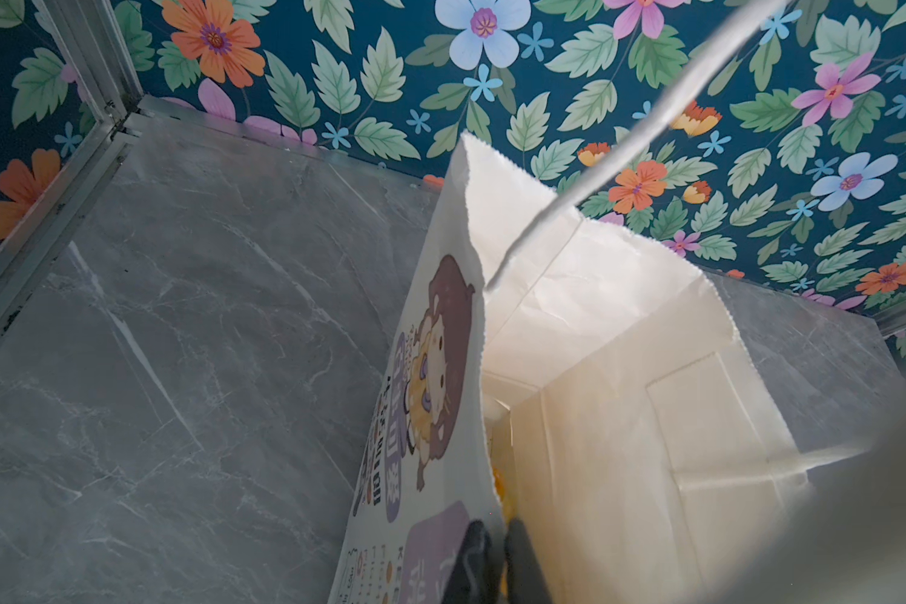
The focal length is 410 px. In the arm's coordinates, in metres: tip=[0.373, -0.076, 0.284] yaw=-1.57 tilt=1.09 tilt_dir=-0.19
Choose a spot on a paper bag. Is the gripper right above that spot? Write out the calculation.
Paper bag: pixel (650, 507)
Where the gripper would land: (369, 585)
Gap right in the image: about 0.110 m
Gap up in the image: about 0.025 m
Image right, in the arm's axes = (cos(yaw), sin(yaw)) = (cos(-1.57), sin(-1.57)) = (0.001, -1.000)
Image up, in the arm's axes = (-sin(yaw), cos(yaw)) = (1.000, 0.001)
Move = gap right * image right + gap up * image up = 0.110 * (0.001, -1.000) + 0.025 * (1.000, 0.001) = (0.025, -0.110) m
New position = tip + move = (0.373, -0.076) + (0.025, -0.110) = (0.398, -0.186) m
Length of the move = sqrt(0.025^2 + (-0.110)^2) = 0.113 m
Lined up (within 0.02 m)? 0.113 >= 0.02, so no
